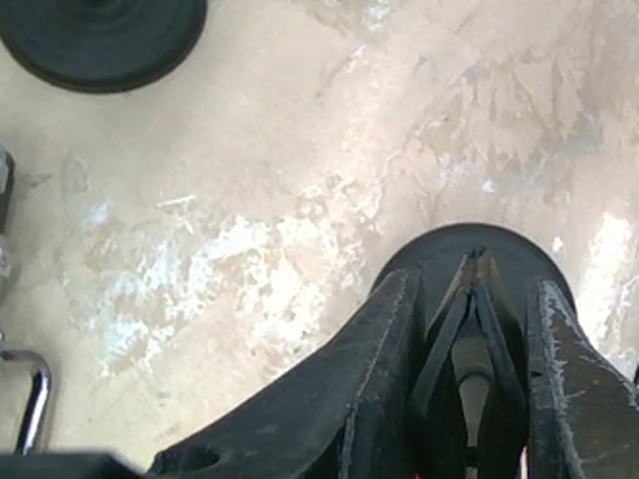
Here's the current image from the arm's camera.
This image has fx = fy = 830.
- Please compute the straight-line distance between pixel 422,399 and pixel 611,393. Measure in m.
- 0.029 m
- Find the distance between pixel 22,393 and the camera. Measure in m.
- 0.456 m
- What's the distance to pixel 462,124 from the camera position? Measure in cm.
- 49.4 cm
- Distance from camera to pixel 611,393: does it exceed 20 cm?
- nope
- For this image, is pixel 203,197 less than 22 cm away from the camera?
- nope
